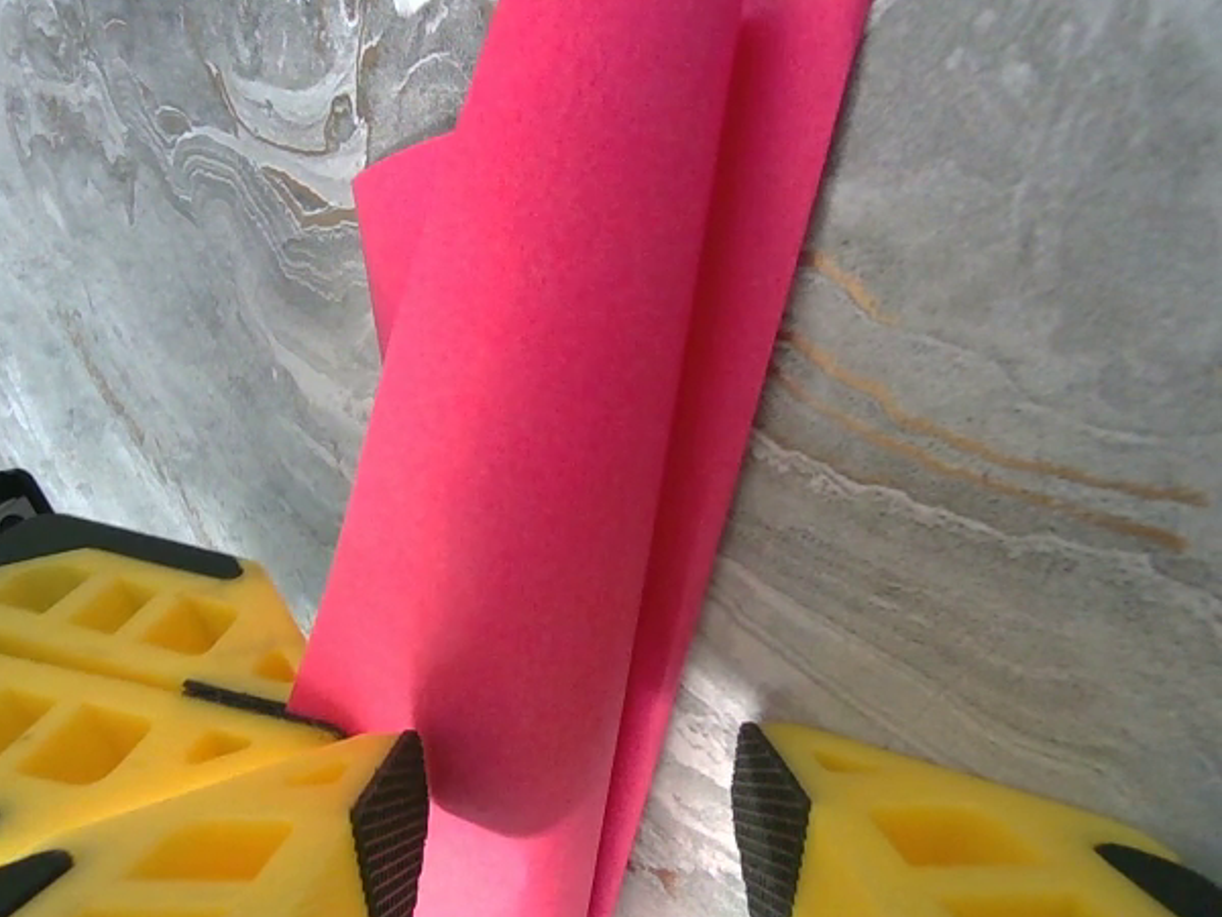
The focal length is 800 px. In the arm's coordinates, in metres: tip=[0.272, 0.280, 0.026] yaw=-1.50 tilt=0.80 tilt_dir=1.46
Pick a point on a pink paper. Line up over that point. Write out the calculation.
Pink paper: pixel (803, 25)
Spot straight below the gripper: (582, 764)
Error right in the image ≈ 0.016 m
Error up in the image ≈ 0.076 m
Image right, in the arm's axes = (cos(yaw), sin(yaw)) = (cos(-1.50), sin(-1.50)) = (0.071, -0.997)
Image up, in the arm's axes = (-sin(yaw), cos(yaw)) = (0.997, 0.071)
Move = error right · image right + error up · image up = 0.016 · (0.071, -0.997) + 0.076 · (0.997, 0.071) = (0.077, -0.011) m
Target = tip + move = (0.272, 0.280) + (0.077, -0.011) = (0.349, 0.269) m
Length of the move = √(0.077² + (-0.011)²) = 0.078 m
Lined up before moving (within 0.02 m)? 0.078 ≥ 0.02, so no
